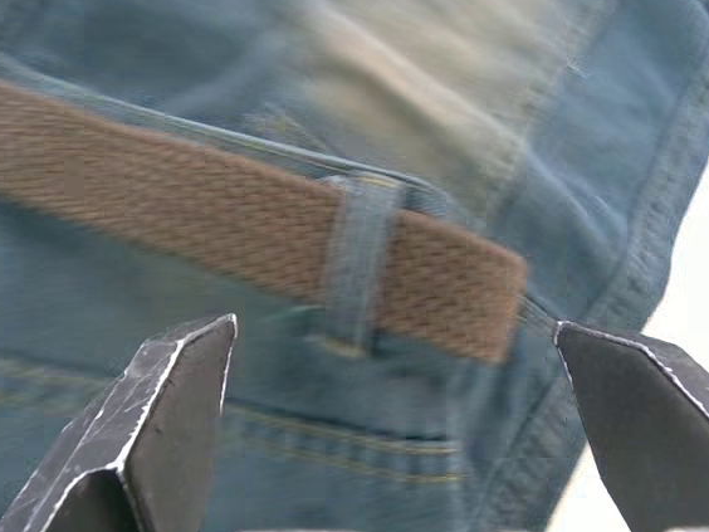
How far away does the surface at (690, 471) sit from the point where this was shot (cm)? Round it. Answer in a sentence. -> The distance from the camera to the surface at (690, 471) is 7 centimetres.
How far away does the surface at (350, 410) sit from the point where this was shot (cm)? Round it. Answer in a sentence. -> The distance from the camera to the surface at (350, 410) is 14 centimetres.
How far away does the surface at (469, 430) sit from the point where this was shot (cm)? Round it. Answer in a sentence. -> The distance from the camera to the surface at (469, 430) is 16 centimetres.
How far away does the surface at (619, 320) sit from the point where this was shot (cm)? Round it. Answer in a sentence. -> The distance from the camera to the surface at (619, 320) is 19 centimetres.
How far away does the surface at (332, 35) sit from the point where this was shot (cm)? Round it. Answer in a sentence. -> The distance from the camera to the surface at (332, 35) is 20 centimetres.
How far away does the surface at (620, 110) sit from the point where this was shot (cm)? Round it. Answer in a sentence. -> The distance from the camera to the surface at (620, 110) is 22 centimetres.
